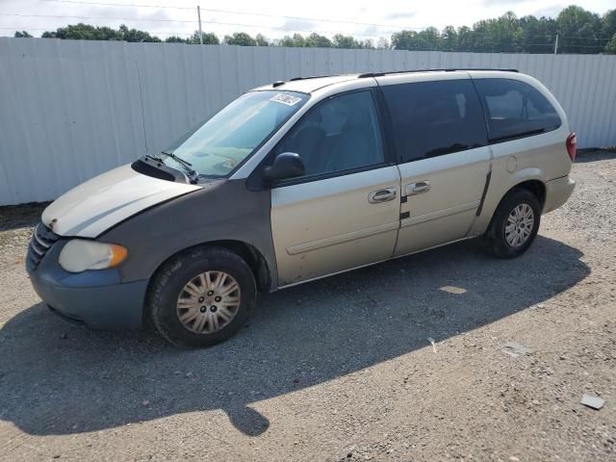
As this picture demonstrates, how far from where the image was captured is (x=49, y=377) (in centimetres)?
334

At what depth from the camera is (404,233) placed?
4336 mm

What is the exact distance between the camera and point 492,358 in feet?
11.3

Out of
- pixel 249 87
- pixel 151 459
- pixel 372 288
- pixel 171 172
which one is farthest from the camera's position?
pixel 249 87

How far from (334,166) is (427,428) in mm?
2069

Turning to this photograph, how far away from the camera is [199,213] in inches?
136

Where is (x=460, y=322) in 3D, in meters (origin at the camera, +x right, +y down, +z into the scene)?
(1.24, 0.75, 3.97)

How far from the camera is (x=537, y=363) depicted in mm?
3369

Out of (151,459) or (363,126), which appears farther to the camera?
(363,126)

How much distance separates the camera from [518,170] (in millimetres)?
4906

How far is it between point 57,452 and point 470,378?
2.52m

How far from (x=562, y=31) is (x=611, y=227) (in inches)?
3479

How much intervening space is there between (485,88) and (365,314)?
258 centimetres

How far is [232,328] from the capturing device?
3.71 m

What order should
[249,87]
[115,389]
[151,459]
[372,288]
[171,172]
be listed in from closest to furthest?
[151,459]
[115,389]
[171,172]
[372,288]
[249,87]

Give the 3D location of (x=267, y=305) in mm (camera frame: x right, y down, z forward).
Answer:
(-366, 668, 4359)

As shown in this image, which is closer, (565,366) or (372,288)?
(565,366)

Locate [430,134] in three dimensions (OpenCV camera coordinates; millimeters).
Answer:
(1108, -873, 4395)

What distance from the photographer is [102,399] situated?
122 inches

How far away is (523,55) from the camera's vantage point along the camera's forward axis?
459 inches

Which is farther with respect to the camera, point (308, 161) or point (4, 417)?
point (308, 161)

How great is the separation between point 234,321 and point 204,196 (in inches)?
38.6

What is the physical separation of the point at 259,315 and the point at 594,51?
232ft
